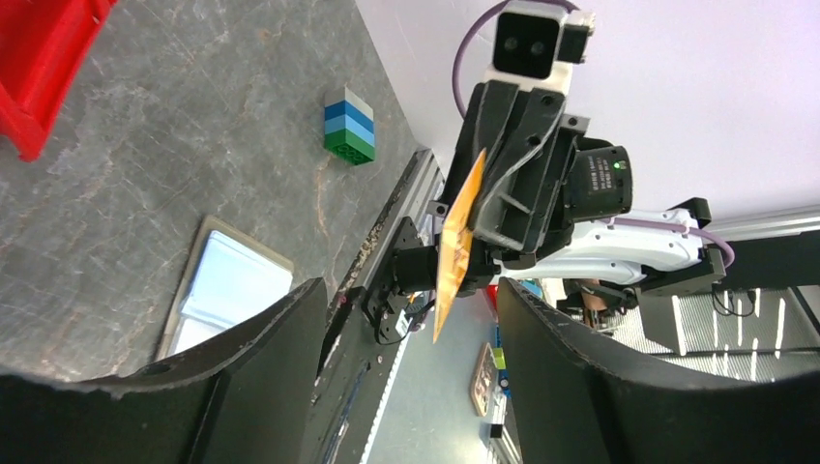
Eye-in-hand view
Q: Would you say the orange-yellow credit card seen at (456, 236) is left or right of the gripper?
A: Right.
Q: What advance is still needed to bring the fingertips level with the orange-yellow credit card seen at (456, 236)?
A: 3.8 centimetres.
